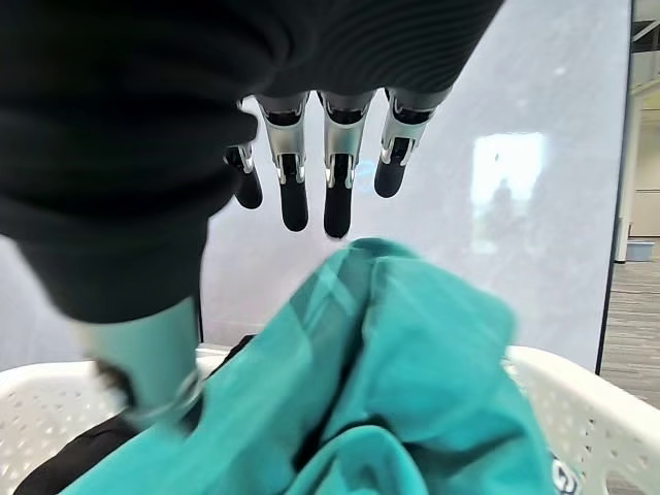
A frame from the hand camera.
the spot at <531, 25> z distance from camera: 44 centimetres
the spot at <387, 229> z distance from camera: 51 centimetres
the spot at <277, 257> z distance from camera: 56 centimetres
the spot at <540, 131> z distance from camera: 45 centimetres
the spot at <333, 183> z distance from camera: 14 centimetres
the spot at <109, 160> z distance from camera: 4 centimetres
